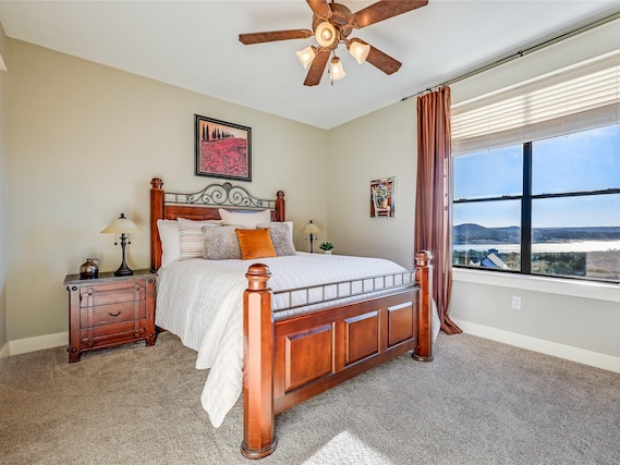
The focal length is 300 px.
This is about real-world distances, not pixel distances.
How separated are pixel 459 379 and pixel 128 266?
11.0 feet

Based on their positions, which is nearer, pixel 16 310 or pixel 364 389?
pixel 364 389

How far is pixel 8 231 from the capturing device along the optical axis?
111 inches

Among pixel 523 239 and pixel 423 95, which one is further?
pixel 423 95

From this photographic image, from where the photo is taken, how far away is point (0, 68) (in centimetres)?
254

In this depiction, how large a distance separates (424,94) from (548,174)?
1.62m

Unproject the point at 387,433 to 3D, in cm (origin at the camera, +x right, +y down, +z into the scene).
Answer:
(43, 111, 166)

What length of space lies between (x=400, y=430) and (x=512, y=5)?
3064 millimetres

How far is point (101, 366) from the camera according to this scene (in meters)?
2.57

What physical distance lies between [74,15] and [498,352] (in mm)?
4617

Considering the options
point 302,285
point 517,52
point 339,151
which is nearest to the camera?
point 302,285

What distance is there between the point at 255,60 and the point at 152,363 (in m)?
2.97

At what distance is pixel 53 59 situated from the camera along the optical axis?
3021mm

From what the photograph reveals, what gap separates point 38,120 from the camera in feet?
9.71

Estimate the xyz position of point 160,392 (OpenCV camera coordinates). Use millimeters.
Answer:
(-1023, 1105, 2148)

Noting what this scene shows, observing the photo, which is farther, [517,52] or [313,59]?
[517,52]

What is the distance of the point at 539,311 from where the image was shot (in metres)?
2.74

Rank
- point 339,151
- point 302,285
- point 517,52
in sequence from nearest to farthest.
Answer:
point 302,285 → point 517,52 → point 339,151

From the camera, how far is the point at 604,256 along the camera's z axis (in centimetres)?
250

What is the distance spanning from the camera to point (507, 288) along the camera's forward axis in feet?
9.76

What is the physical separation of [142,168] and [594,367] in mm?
4708

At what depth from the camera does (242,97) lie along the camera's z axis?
3971 mm

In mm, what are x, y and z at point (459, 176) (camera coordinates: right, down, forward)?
(1781, -661, 3535)
